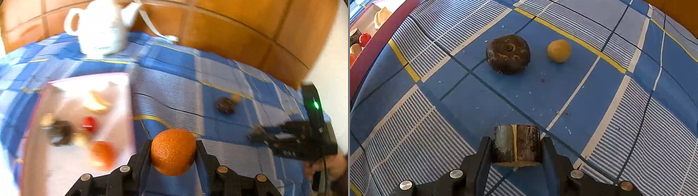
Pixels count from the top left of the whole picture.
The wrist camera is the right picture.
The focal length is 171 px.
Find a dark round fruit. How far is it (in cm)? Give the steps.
Position in the image: (508, 54)
Opposite edges: (486, 59), (529, 50)
Span in the image = √((529 - 486)² + (59 - 50)²) = 44 px
Real span ≈ 4.2 cm
Distance from the camera = focal length · real span / span in the image = 171 · 4.2 / 44 = 16.3 cm
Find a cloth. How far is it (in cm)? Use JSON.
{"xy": [603, 96], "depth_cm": 15.4}
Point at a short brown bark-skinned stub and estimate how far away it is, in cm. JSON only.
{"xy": [516, 143], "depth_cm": 10.6}
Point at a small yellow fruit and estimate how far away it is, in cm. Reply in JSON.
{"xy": [559, 51], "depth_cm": 16.3}
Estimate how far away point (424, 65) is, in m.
0.180
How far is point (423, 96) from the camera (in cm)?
16.1
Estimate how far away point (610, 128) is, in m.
0.139
